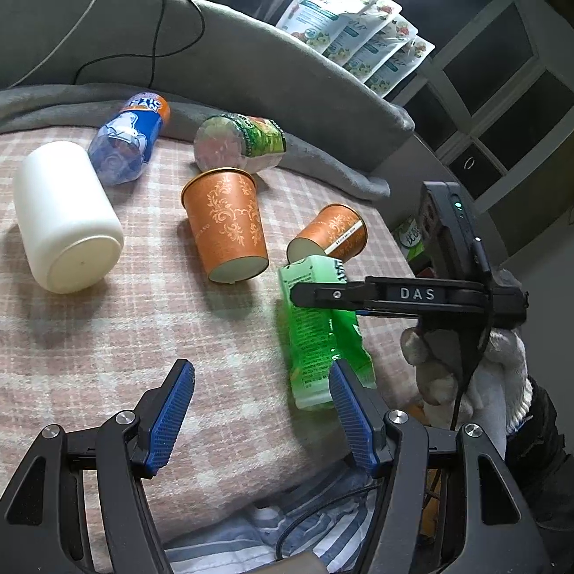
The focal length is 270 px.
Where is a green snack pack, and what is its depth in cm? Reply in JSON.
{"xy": [322, 335], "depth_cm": 19.1}
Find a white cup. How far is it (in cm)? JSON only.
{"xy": [69, 226], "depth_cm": 11.9}
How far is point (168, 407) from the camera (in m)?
0.084
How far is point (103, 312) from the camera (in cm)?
16.9
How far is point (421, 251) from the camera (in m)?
0.702
